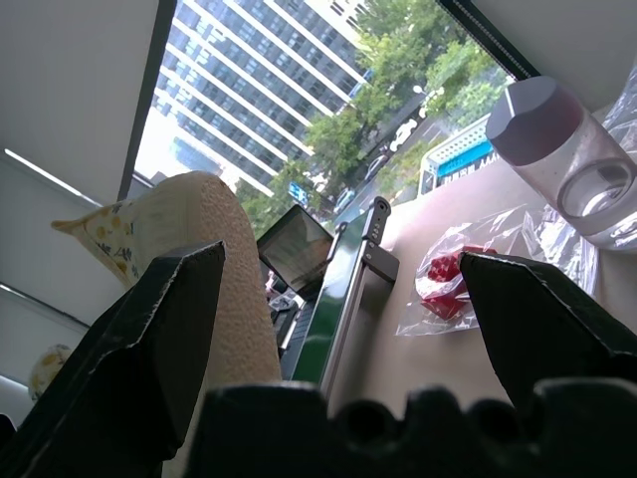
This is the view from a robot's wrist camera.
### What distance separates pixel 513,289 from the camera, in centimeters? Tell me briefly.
I'd estimate 8.0 cm.

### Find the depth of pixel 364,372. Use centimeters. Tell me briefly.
50.7 cm from the camera.

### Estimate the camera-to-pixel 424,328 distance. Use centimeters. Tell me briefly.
About 45.3 cm from the camera.

